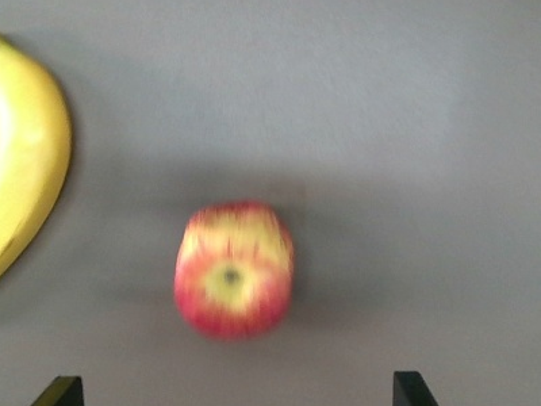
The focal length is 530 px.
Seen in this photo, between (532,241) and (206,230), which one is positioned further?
(532,241)

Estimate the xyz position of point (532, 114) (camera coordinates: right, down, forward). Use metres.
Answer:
(0.156, -0.053, 0.308)

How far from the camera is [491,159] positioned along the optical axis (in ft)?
1.03

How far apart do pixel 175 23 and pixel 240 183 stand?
0.10 meters

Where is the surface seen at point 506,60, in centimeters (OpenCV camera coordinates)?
(13.9, -8.4, 30.4)

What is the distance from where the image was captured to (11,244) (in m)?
0.31

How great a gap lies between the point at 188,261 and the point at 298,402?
127mm

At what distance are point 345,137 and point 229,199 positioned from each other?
80 mm

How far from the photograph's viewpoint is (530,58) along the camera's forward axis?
0.30m

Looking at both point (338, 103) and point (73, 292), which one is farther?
point (73, 292)

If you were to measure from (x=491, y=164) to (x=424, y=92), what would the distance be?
0.06 m

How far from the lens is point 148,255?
1.083 feet

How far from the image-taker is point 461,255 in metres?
0.32

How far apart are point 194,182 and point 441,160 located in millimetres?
151

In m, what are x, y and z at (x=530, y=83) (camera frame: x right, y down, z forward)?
(0.154, -0.071, 0.306)

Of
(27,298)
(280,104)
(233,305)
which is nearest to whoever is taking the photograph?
(233,305)

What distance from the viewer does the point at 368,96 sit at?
31.0 centimetres

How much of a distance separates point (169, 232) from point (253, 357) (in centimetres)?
9.7

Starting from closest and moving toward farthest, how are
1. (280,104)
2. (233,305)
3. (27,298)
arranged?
(233,305) < (280,104) < (27,298)

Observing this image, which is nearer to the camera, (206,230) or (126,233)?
(206,230)

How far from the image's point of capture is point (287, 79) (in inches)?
12.20

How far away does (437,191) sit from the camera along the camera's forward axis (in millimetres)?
318

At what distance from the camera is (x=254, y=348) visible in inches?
13.29
